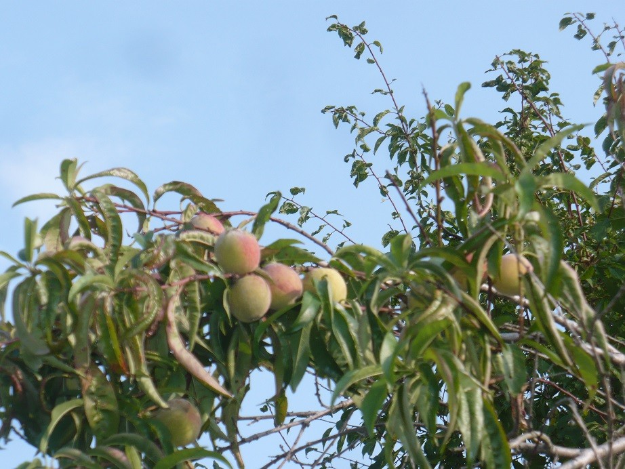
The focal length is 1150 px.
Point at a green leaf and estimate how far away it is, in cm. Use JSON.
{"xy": [187, 355], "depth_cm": 131.2}
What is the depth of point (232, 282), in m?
1.383
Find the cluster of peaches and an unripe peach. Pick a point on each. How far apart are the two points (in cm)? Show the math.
Cluster of peaches: at (262, 280), depth ≈ 136.1 cm
Unripe peach: at (180, 421), depth ≈ 135.8 cm
Difference in the image plane ≈ 19.2 cm
Depth difference = 136.1 − 135.8 = 0.3 cm
Straight-line distance = √(difference in the image plane² + depth difference²) = √(19.2² + 0.3²) = 19.2 cm
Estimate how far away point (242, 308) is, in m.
1.351
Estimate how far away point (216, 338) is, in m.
1.377
